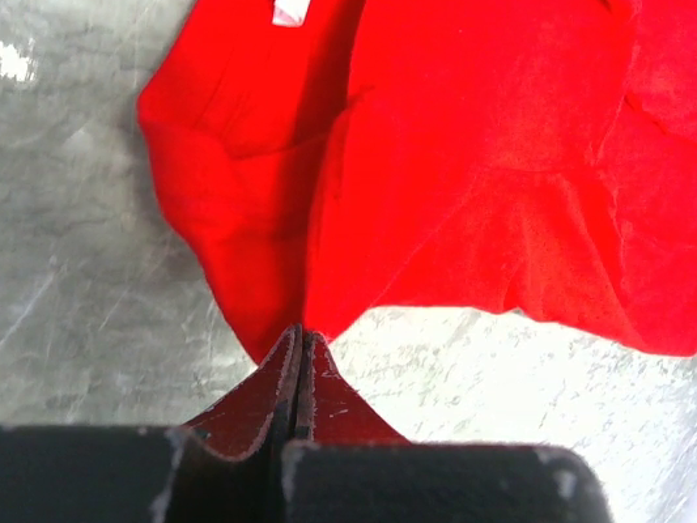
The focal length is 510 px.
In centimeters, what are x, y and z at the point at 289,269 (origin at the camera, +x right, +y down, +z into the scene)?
(-2.0, 0.3, 17.2)

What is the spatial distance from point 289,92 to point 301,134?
1.6 centimetres

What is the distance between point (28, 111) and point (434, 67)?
0.512 ft

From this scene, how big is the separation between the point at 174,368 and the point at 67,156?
8.9 cm

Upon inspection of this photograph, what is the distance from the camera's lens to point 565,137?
0.985ft

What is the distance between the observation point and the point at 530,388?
0.39 m

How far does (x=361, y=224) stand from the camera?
0.614 ft

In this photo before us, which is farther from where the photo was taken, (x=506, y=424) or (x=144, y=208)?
(x=506, y=424)

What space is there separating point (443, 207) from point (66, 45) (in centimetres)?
15.4

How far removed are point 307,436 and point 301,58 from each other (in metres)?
0.16

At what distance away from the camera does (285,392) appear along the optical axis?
0.10 m

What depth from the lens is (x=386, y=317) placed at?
0.27 m

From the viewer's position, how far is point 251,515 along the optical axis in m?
0.05

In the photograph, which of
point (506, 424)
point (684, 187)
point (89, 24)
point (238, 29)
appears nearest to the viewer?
point (89, 24)

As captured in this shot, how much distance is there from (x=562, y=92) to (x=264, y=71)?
180mm

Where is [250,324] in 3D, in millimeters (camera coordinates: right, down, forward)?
(-32, 21, 164)

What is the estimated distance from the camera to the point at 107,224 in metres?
0.17

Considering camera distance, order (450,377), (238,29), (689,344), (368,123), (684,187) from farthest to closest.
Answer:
(689,344), (684,187), (450,377), (368,123), (238,29)

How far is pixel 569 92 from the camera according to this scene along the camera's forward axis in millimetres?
290

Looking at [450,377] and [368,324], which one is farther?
[450,377]

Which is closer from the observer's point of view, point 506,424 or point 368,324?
point 368,324

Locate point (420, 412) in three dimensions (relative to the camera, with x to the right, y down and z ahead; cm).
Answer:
(4.4, 9.2, 31.0)

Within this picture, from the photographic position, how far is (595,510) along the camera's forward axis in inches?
1.22
